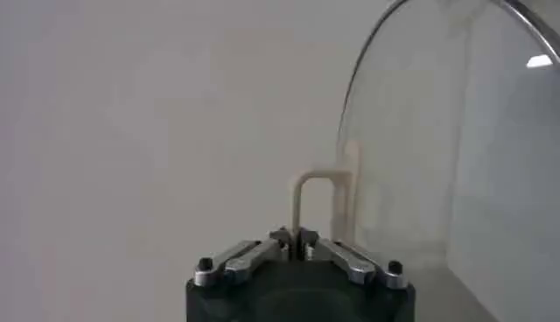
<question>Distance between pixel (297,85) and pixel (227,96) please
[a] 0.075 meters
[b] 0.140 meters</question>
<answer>b</answer>
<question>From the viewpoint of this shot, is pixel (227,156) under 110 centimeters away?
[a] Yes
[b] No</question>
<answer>a</answer>
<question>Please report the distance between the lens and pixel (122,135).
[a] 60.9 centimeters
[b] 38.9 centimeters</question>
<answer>a</answer>
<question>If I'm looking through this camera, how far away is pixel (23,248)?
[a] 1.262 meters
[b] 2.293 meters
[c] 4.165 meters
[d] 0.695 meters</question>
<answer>d</answer>
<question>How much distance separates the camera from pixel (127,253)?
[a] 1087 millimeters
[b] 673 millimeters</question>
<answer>b</answer>
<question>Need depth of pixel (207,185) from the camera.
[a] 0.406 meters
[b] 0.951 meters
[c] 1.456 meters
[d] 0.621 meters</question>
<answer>d</answer>
